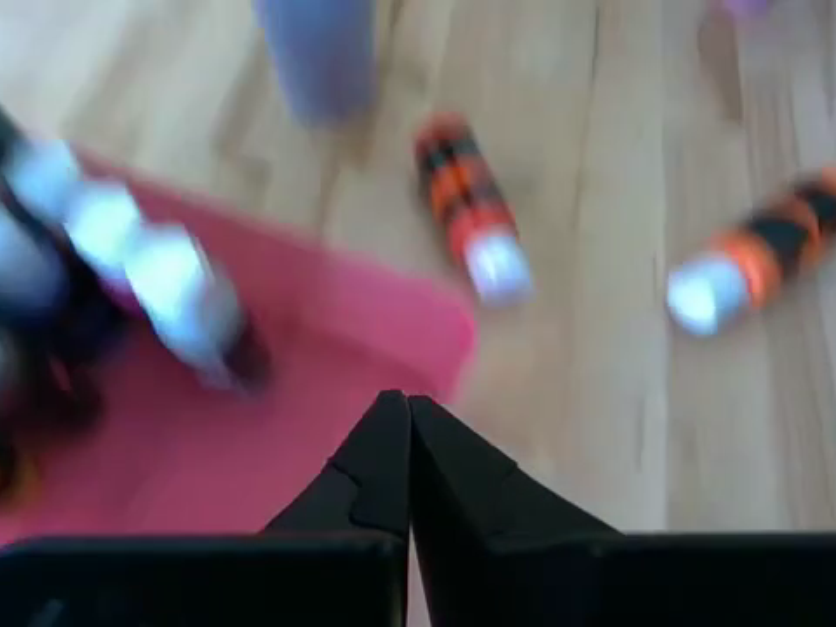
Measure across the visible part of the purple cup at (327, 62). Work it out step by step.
Actual size ≈ 5.8 cm
Endpoints: (274, 62), (373, 62)
Size in the image = 373 − 274 = 99 px
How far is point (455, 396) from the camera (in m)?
0.263
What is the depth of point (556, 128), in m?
0.329
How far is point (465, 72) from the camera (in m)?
0.355
